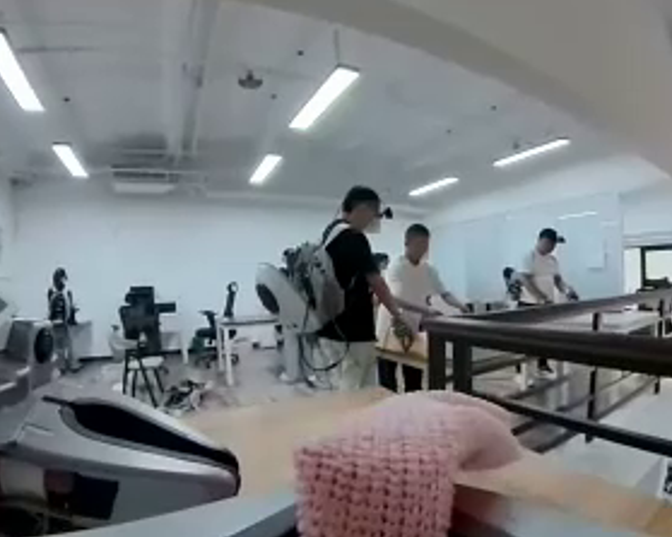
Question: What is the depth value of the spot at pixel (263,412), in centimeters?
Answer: 115.1 cm

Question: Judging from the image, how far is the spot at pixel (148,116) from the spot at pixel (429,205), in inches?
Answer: 192.7 in

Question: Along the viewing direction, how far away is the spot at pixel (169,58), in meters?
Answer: 3.260 m

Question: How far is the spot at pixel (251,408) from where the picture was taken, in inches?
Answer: 47.3 in

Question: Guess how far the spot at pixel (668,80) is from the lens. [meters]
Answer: 2.546 m

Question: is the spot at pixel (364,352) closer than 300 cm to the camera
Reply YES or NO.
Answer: YES

